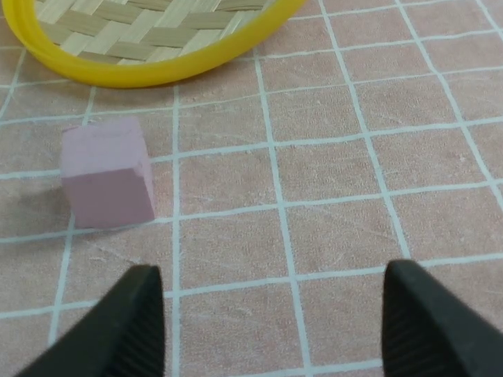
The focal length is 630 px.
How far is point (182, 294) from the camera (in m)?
0.259
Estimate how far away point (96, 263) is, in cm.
27.4
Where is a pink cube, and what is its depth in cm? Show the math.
Location: (106, 163)
Edges: (98, 124), (115, 227)
Span in pixels = √((115 - 98)² + (227 - 124)²) = 104 px
Physical span ≈ 4.8 cm
Distance from the camera = focal length × physical span / span in pixels = 630 × 4.8 / 104 = 29.1 cm
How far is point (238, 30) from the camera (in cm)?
34.7
